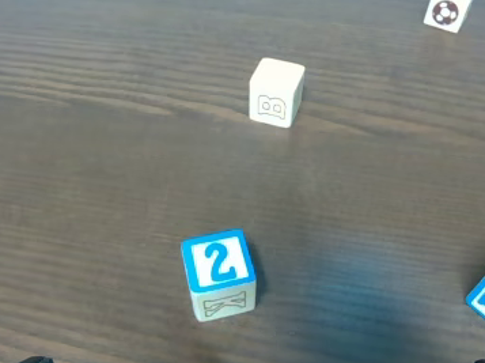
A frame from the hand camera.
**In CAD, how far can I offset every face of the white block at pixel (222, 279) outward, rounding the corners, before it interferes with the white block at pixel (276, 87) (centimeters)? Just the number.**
10.9

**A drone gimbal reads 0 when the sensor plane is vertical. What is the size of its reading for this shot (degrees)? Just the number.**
49

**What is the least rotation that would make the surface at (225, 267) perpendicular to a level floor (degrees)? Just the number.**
89

